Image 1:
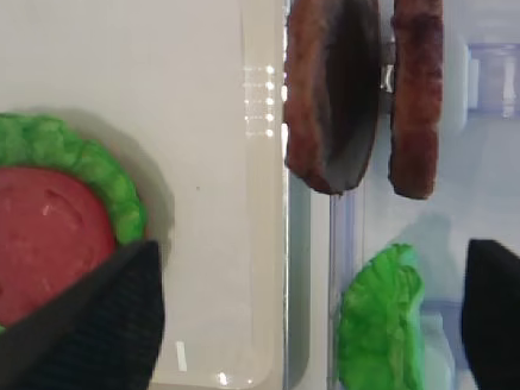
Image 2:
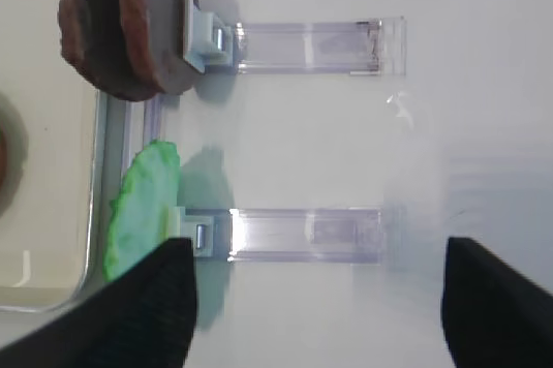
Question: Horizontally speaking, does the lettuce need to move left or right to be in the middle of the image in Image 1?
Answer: left

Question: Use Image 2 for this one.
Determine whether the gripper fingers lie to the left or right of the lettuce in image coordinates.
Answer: right

